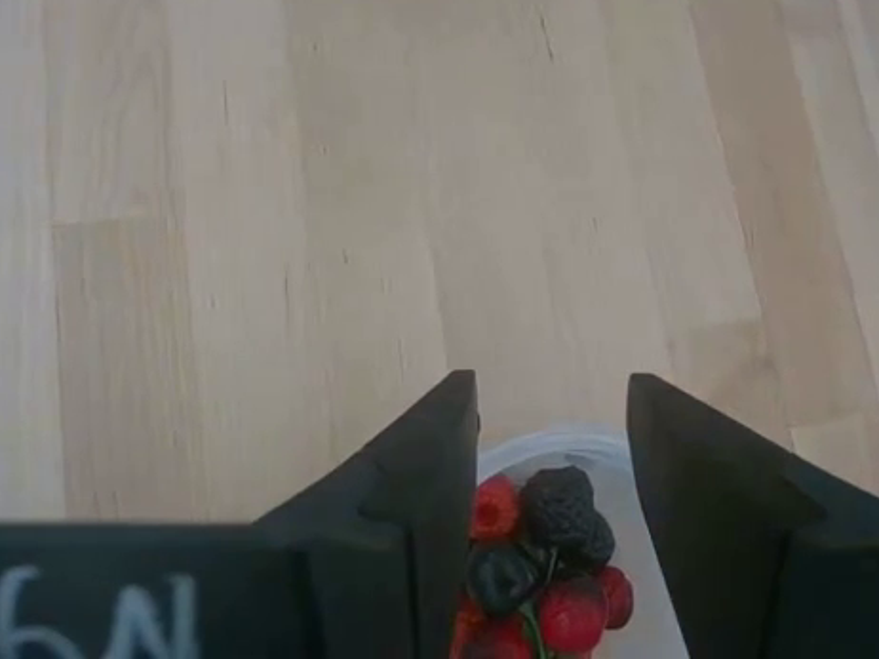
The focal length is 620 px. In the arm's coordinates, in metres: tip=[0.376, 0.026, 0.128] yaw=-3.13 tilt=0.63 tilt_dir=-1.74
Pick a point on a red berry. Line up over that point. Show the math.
Red berry: at (497, 505)
Going straight down, the gripper lands at: (475, 449)
Offset right in the image ≈ 0.005 m
Offset up in the image ≈ -0.020 m
Image right, in the arm's axes = (cos(yaw), sin(yaw)) = (cos(-3.13), sin(-3.13)) = (-1.000, -0.012)
Image up, in the arm's axes = (-sin(yaw), cos(yaw)) = (0.012, -1.000)
Move = offset right × image right + offset up × image up = 0.005 × (-1.000, -0.012) + (-0.020) × (0.012, -1.000) = (-0.005, 0.020) m
Target = tip + move = (0.376, 0.026) + (-0.005, 0.020) = (0.371, 0.046) m
Length of the move = √((-0.005)² + 0.020²) = 0.021 m
Lined up to begin with (within 0.02 m)? 0.021 ≥ 0.02, so no
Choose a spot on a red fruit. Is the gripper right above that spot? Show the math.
Red fruit: at (573, 604)
Going straight down, the gripper lands at: (475, 449)
Offset right in the image ≈ 0.027 m
Offset up in the image ≈ -0.049 m
Image right, in the arm's axes = (cos(yaw), sin(yaw)) = (cos(-3.13), sin(-3.13)) = (-1.000, -0.012)
Image up, in the arm's axes = (-sin(yaw), cos(yaw)) = (0.012, -1.000)
Move = offset right × image right + offset up × image up = 0.027 × (-1.000, -0.012) + (-0.049) × (0.012, -1.000) = (-0.028, 0.049) m
Target = tip + move = (0.376, 0.026) + (-0.028, 0.049) = (0.348, 0.075) m
Length of the move = √((-0.028)² + 0.049²) = 0.056 m
Lined up (within 0.02 m)? 0.056 ≥ 0.02, so no
